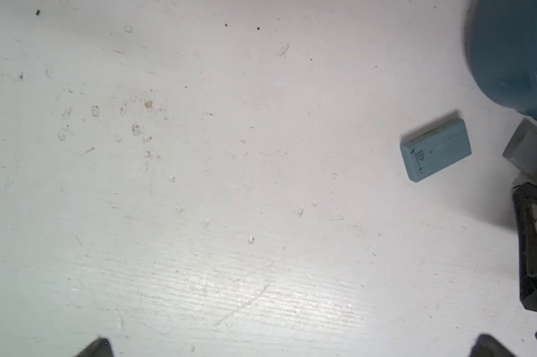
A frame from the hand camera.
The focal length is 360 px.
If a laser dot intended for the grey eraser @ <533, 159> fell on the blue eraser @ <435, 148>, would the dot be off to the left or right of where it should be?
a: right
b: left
b: left
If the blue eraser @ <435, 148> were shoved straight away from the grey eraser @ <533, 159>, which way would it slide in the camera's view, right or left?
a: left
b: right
a: left
